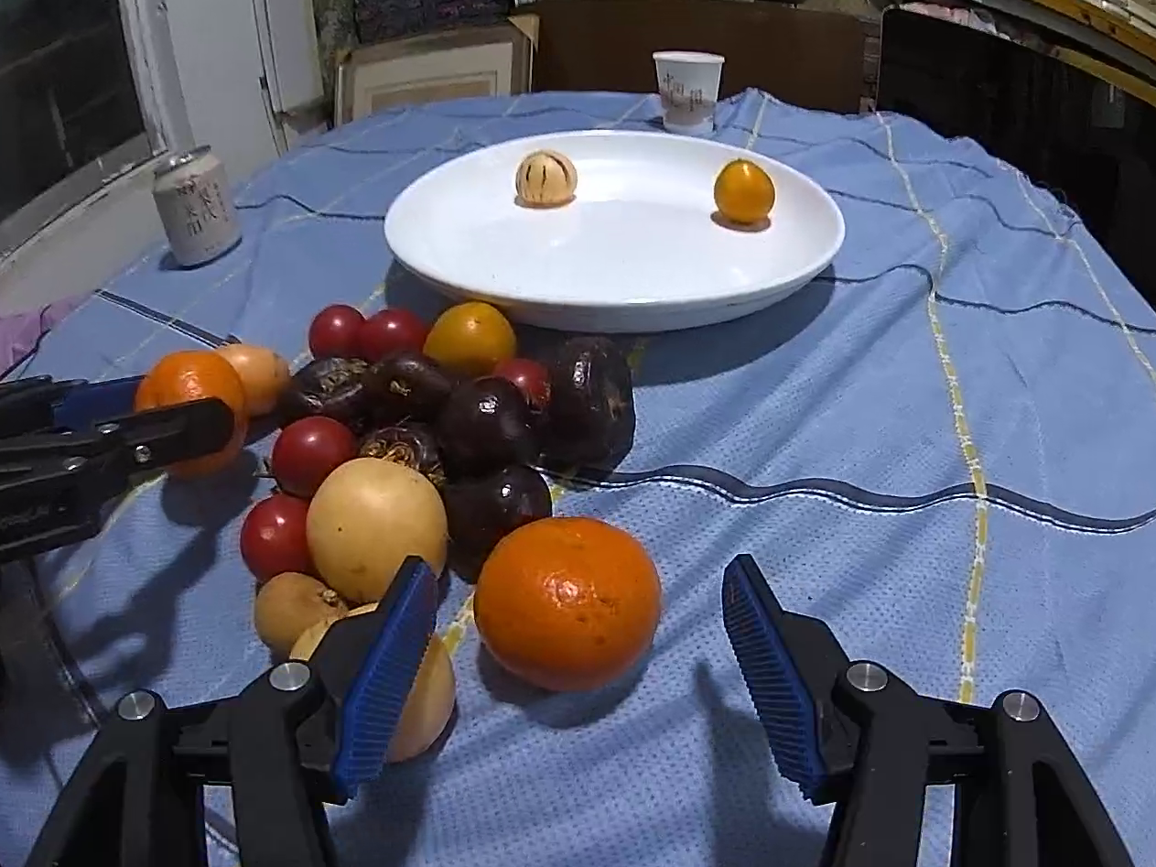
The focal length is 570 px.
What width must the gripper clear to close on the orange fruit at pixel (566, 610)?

about 4.5 cm

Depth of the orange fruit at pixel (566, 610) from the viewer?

about 12.0 cm

